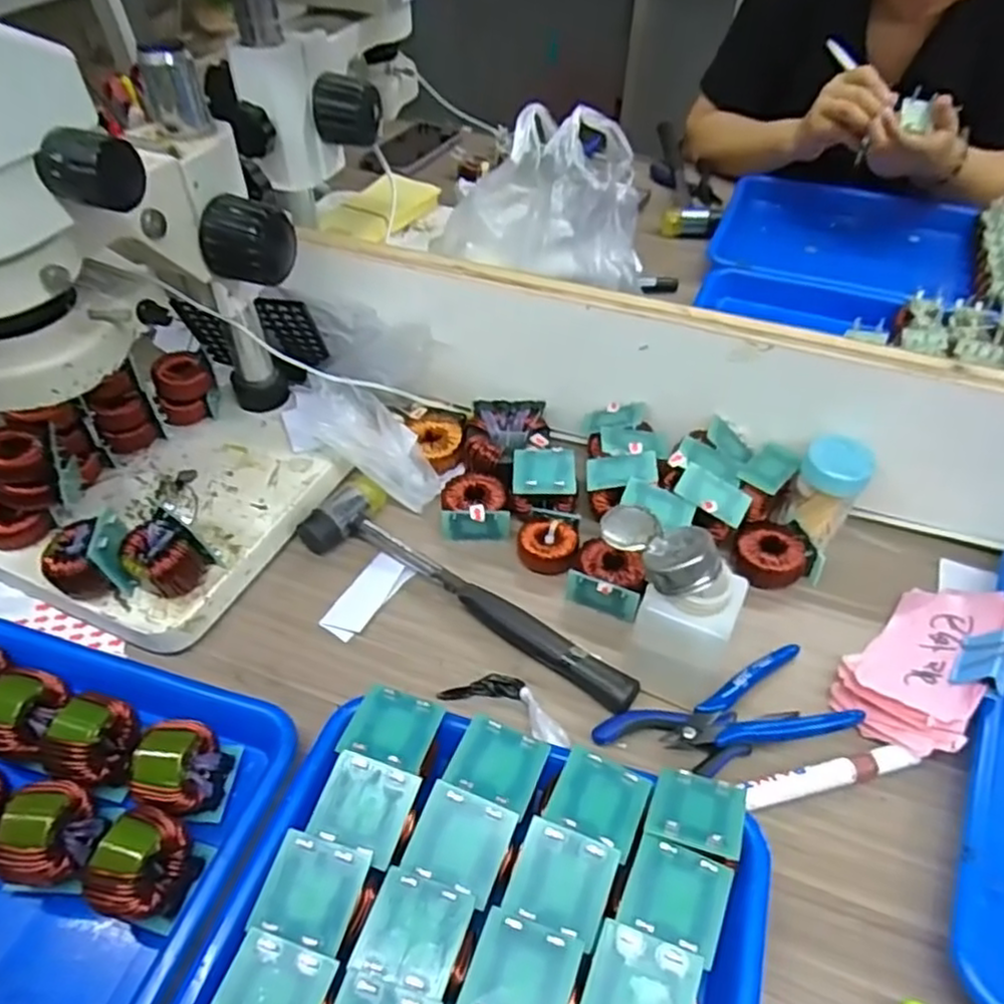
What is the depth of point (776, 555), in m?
0.49
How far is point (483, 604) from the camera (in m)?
0.47
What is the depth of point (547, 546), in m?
0.50
